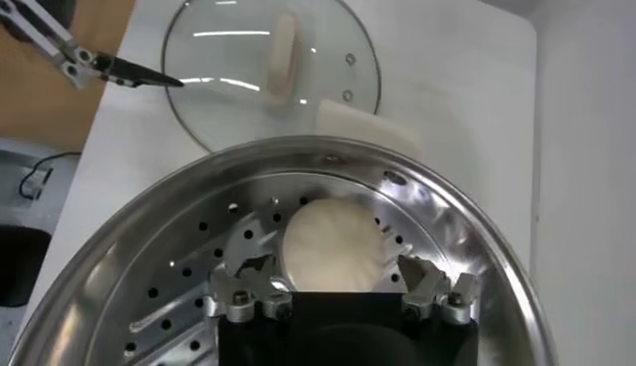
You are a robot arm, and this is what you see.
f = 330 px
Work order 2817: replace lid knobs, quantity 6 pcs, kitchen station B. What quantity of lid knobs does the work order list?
6 pcs
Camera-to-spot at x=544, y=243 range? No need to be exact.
The spot at x=544, y=243 sits about 47 cm away.
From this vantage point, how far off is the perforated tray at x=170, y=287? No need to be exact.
About 24 cm.
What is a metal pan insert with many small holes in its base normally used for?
Steaming food
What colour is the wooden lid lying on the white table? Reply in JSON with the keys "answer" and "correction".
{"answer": null, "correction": "The lid is not wooden; it is clear and see-through, like glass."}
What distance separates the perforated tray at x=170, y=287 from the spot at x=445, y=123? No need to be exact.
approx 42 cm
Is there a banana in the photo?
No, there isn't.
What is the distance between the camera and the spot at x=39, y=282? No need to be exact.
The camera is 34 cm from the spot at x=39, y=282.
